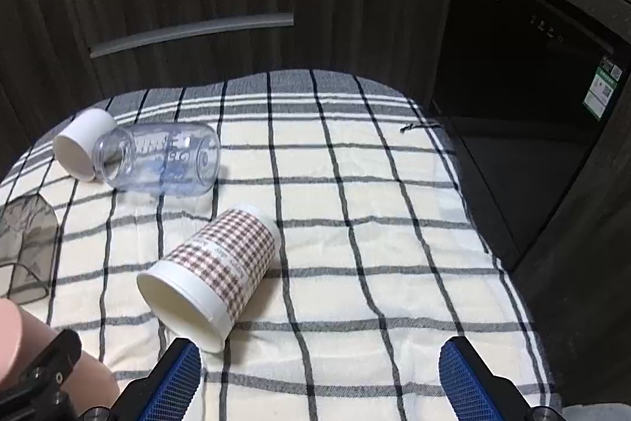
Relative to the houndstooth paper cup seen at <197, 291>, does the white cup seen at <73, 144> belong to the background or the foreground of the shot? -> the background
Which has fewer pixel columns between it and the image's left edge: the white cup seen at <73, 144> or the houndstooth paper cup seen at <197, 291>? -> the white cup
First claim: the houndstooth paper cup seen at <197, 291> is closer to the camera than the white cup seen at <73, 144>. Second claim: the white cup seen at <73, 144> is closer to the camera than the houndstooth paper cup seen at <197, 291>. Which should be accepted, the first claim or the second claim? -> the first claim
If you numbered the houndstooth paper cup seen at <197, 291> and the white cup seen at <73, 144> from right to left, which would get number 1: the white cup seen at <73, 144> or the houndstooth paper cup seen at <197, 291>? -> the houndstooth paper cup
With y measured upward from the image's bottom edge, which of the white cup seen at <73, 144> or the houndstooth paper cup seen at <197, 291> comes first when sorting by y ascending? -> the houndstooth paper cup
